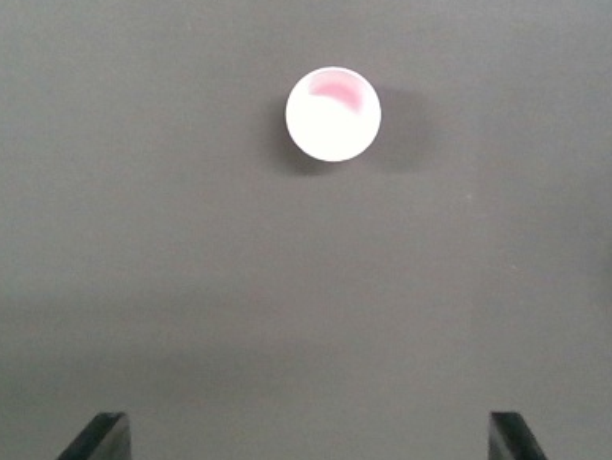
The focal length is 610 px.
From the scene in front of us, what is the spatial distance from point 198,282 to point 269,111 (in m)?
0.180

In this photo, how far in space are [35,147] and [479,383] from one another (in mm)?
494

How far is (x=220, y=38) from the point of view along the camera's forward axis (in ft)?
1.845

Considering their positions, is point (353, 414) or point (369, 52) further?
point (353, 414)

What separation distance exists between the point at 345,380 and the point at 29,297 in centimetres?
32.5

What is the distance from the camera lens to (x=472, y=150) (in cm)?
57.7

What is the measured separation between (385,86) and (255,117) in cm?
12.5

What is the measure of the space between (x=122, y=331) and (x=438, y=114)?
0.376 meters

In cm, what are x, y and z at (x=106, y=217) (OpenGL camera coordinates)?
(-19.1, 1.2, -59.8)

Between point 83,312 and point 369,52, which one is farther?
point 83,312

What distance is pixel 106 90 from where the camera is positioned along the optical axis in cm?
57.4

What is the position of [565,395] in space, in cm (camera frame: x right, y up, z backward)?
(27.0, -17.3, -62.4)

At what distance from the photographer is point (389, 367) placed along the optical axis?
2.041 feet

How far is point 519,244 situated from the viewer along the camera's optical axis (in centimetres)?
59.4

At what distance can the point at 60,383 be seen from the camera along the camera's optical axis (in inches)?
24.96

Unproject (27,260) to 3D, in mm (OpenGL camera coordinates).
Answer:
(-270, -29, -608)

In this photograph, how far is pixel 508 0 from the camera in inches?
21.59

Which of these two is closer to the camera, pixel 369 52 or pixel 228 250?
pixel 369 52

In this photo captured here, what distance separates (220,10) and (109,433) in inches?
19.03

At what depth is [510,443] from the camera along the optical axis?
5.16 inches

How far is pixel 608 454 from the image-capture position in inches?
25.06
